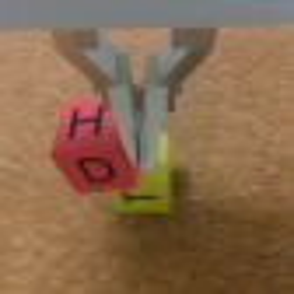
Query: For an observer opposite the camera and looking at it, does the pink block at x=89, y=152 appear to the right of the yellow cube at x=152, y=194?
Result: yes
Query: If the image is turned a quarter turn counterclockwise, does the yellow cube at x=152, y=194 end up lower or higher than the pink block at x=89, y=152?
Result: higher
